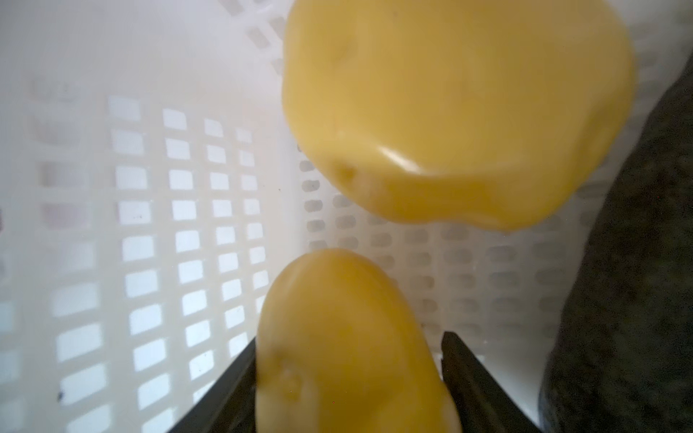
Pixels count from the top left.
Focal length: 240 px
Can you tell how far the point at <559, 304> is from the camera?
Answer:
I'd say 9.1 centimetres.
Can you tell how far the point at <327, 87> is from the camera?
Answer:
I'd say 6.2 centimetres.
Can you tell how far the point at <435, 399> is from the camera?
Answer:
I'd say 6.8 centimetres.
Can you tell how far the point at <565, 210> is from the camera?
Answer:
I'd say 8.9 centimetres.
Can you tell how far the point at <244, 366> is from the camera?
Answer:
I'd say 7.5 centimetres.
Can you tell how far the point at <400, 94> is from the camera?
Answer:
I'd say 5.6 centimetres.
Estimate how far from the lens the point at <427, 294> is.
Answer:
10.7 centimetres from the camera.
